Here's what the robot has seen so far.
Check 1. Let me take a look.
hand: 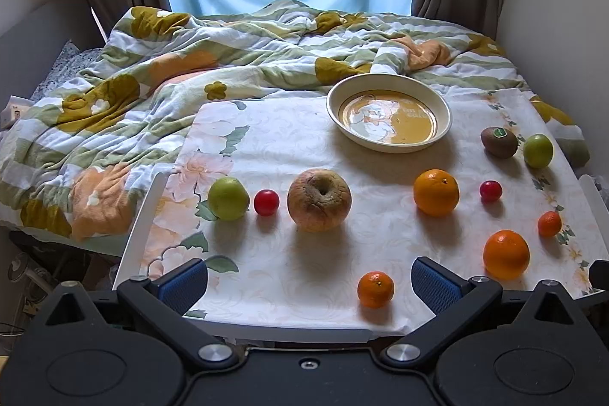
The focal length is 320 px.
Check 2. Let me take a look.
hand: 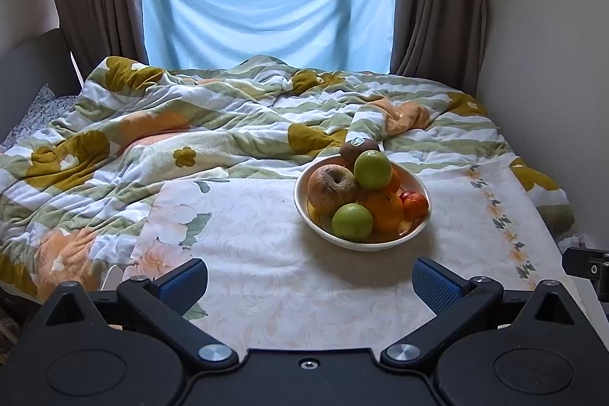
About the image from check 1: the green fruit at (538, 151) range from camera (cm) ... 39
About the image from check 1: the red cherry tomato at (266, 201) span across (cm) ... 3
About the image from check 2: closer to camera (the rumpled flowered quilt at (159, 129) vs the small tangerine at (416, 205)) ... small tangerine
